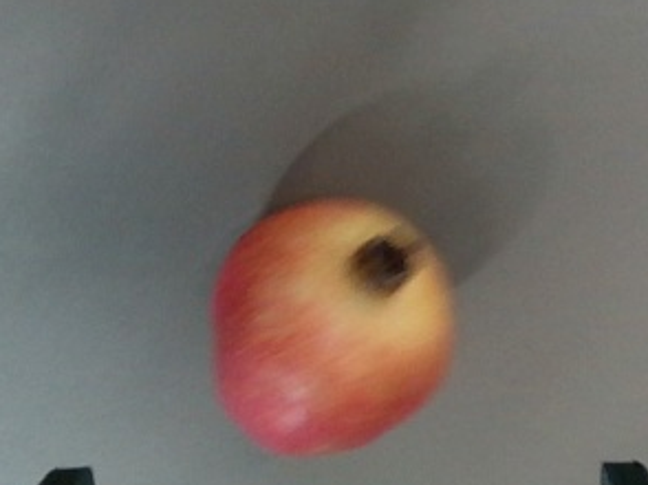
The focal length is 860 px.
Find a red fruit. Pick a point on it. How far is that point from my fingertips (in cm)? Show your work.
Where the fingertips would meet: at (350, 479), depth ≈ 16.4 cm
Red fruit: at (336, 320), depth ≈ 24.1 cm
Forward = object depth − fingertip depth = 24.1 − 16.4 = 7.7 cm
Right of the fingertips ≈ -0.9 cm
Down from the fingertips ≈ -1.7 cm
Total distance = √(forward² + right² + down²) = √(7.7² + (-0.9)² + (-1.7)²) = 7.9 cm
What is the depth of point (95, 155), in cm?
27.4
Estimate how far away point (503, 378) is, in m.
0.337
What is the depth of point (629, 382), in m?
0.344
